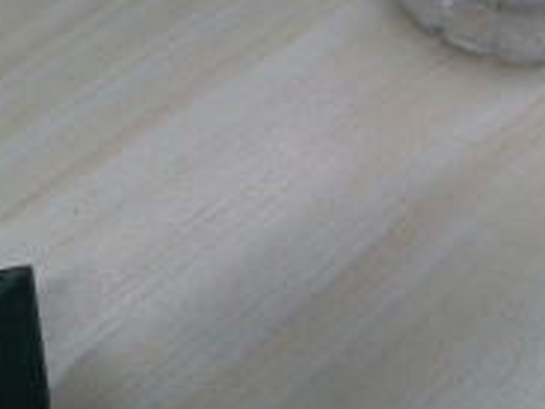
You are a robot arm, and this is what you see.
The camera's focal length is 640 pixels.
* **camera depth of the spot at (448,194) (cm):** 11.2
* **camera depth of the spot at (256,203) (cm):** 11.3
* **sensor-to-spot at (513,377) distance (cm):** 9.5
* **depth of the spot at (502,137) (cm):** 11.8
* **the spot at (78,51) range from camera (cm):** 13.3
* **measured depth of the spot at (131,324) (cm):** 10.2
